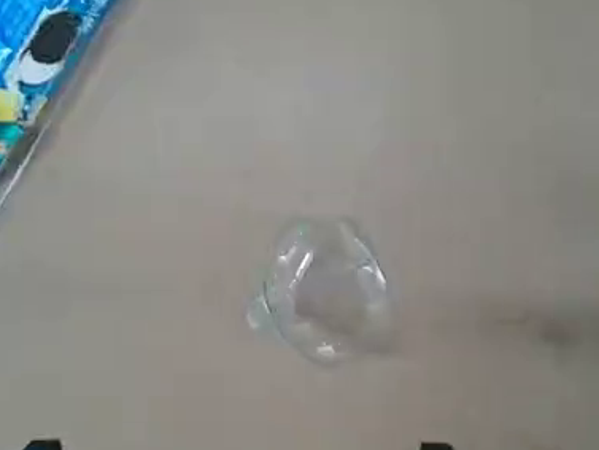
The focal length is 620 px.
Which of pixel 213,396 and pixel 583,46 is at the front, depth-wise?
=> pixel 583,46
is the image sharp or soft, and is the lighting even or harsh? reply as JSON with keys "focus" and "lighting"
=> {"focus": "soft", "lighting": "even"}
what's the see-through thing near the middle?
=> a small clear glass or plastic item, maybe a cup
Tell me the distance between the camera and the spot at 323,290. Give it in inches. Round it.
=> 20in
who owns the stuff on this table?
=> can't tell from the photo
